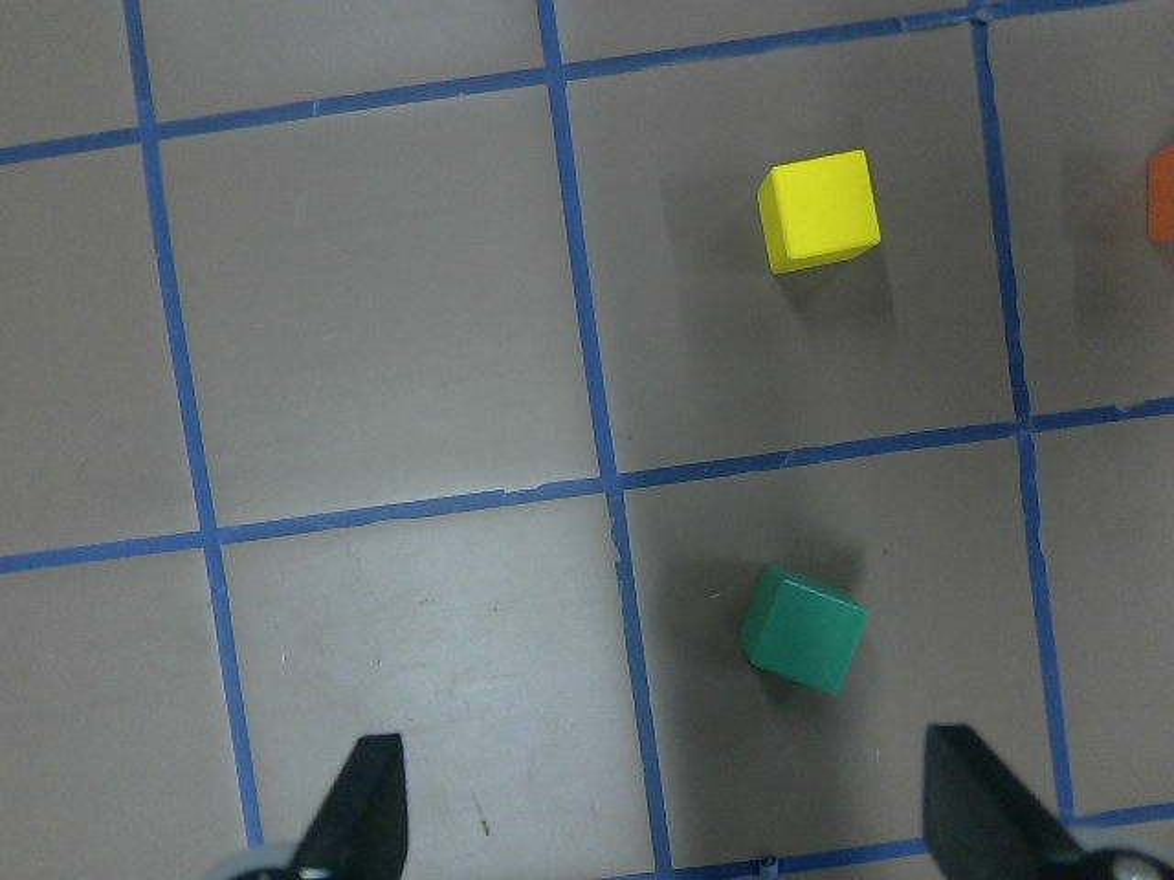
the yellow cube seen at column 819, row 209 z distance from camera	44 centimeters
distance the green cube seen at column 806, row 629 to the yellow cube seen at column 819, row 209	22 centimeters
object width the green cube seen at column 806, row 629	6 centimeters
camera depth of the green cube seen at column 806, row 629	45 centimeters
